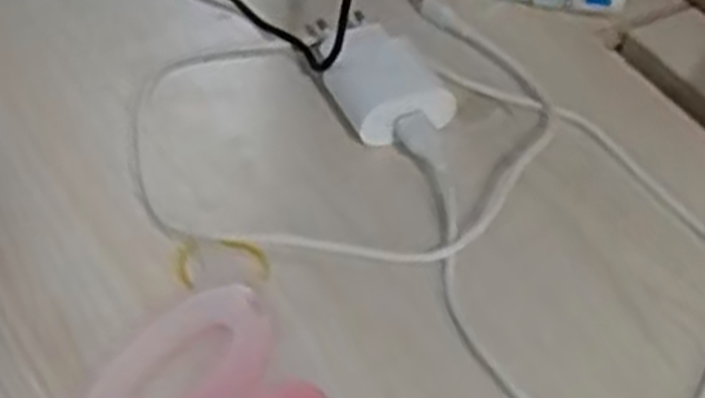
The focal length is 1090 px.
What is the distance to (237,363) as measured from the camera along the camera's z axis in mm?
367

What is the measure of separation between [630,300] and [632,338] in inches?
0.74

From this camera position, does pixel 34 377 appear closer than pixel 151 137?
Yes

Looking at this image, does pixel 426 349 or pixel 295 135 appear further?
pixel 295 135

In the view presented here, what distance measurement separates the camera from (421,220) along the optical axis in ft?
1.42

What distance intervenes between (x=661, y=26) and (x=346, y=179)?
19.7 centimetres

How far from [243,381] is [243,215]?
8.2 centimetres

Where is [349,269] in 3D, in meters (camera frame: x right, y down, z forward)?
(-0.001, 0.026, 0.396)

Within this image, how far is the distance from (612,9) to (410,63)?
5.36 inches

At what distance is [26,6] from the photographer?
489mm

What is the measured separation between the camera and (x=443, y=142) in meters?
0.45

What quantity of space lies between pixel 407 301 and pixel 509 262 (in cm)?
4.4

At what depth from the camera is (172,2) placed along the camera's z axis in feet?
1.64

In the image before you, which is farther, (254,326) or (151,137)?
(151,137)

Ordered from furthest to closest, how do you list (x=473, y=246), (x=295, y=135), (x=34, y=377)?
1. (x=295, y=135)
2. (x=473, y=246)
3. (x=34, y=377)

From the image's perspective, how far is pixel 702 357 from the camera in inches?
15.17

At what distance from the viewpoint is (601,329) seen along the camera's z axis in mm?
388

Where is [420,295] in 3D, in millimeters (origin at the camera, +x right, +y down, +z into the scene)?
(24, 35, 391)

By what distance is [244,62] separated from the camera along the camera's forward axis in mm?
485

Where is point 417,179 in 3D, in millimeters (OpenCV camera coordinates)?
(26, -8, 443)

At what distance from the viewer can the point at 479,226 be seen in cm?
41.6

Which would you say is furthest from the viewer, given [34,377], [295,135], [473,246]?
[295,135]

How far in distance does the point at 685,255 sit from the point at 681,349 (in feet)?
0.16
